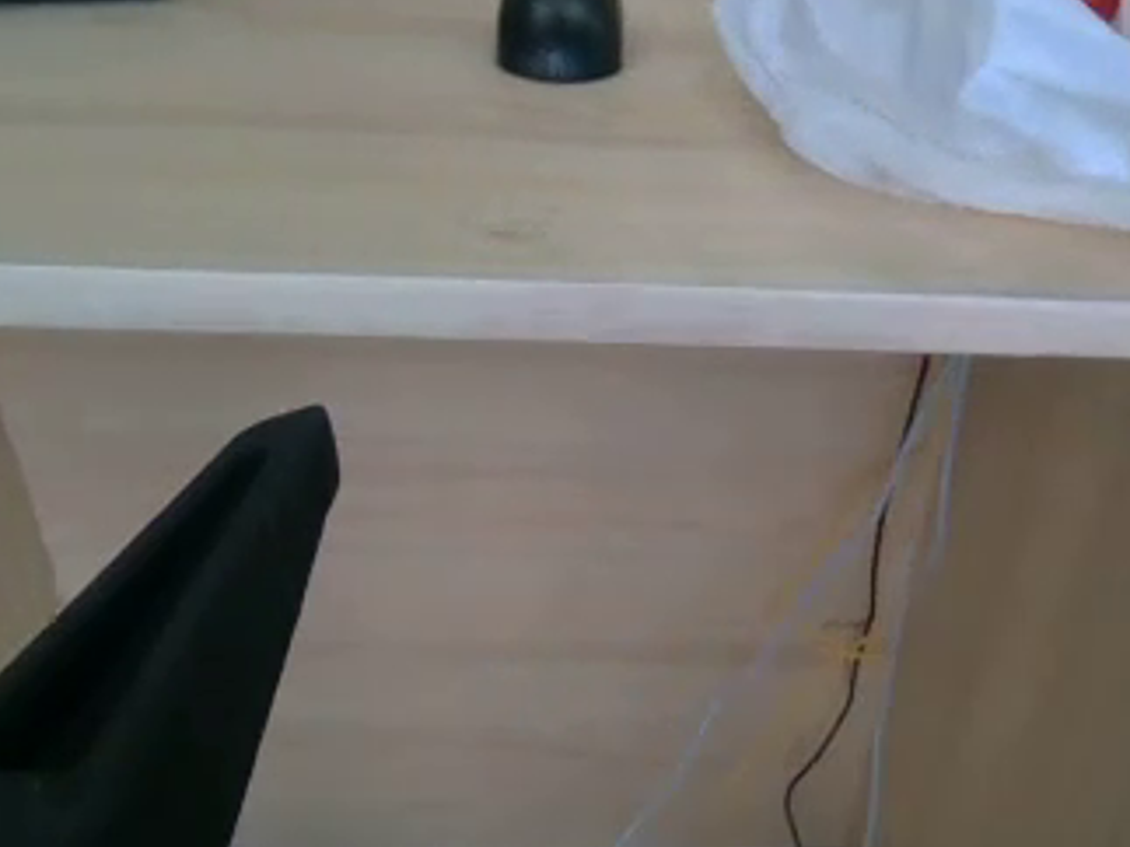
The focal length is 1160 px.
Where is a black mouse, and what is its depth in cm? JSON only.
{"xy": [554, 12], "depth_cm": 46.7}
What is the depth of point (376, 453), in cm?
94.0
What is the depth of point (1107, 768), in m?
0.688
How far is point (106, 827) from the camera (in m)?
0.077
